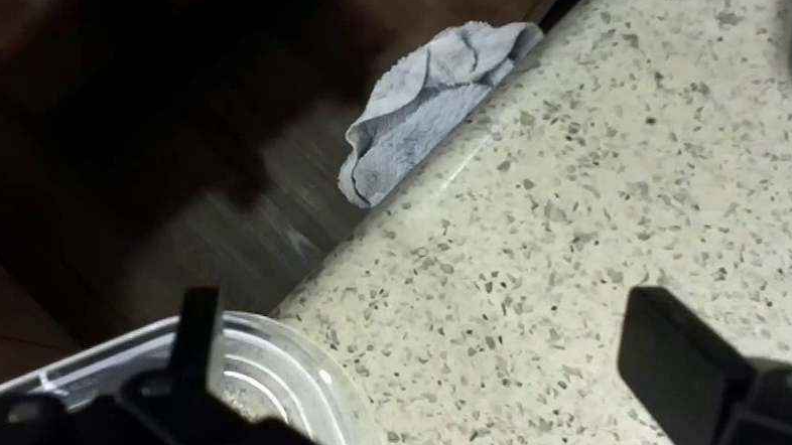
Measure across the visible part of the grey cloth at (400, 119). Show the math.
Real size ≈ 12.1 cm
Opposite edges: (339, 179), (494, 27)
Size in the image = √((494 - 339)² + (179 - 27)²) = 217 px
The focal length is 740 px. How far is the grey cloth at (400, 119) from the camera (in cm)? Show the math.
Depth = focal length × real size / size in the image = 740 × 12.1 / 217 = 41.3 cm
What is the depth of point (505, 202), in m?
0.278
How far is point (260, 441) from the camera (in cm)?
9.4
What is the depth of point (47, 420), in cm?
10.5
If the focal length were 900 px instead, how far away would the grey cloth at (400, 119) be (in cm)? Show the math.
Depth = focal length × real size / size in the image = 900 × 12.1 / 217 = 50.2 cm
